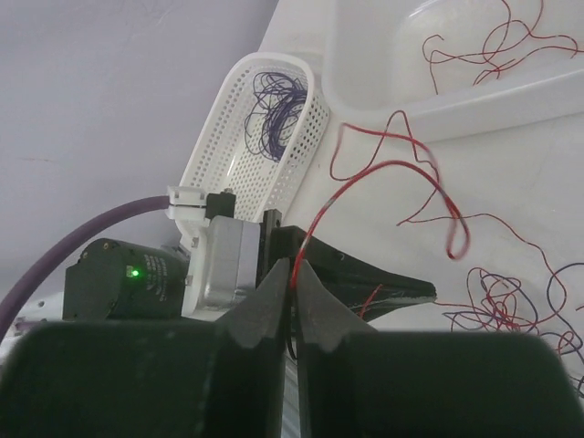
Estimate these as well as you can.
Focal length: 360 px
Which of the spot at pixel <157, 227> and the spot at pixel <22, 25> is at the front, depth-wise?
=> spot at pixel <22, 25>
Find the distance between the spot at pixel <260, 148> and the camera. (Unit: cm) Roughly is fine.
=> 69
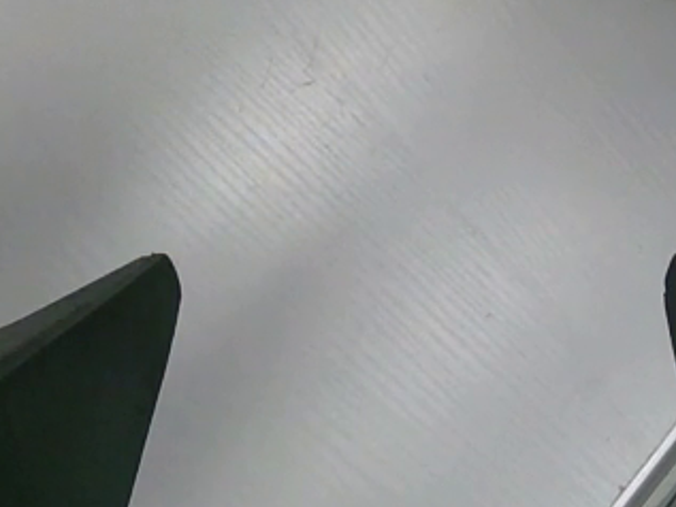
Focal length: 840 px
Which of the spot at pixel <116, 465> and the spot at pixel <668, 137> is at the front, depth-wise?
=> spot at pixel <116, 465>
Find the distance between the spot at pixel <214, 218> and the camera. (Unit: cm) Roughly is fine.
=> 32
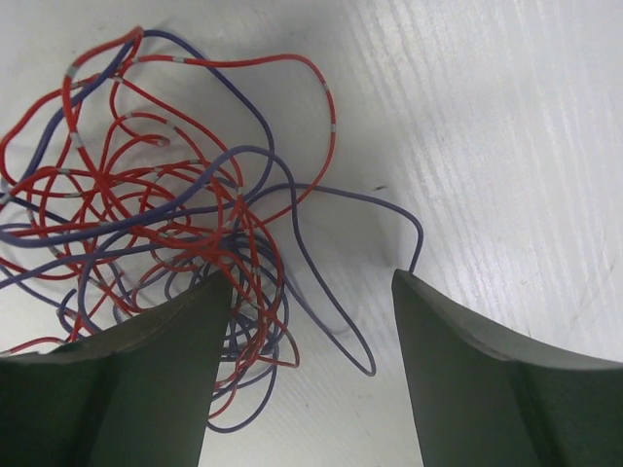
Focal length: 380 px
Which of the spot at pixel <257, 265> and the spot at pixel <104, 426> is at the front, depth-wise?
=> spot at pixel <104, 426>
Find the distance between the spot at pixel <490, 250> and the camera. (Unit: cm) Roughly is fine.
=> 15
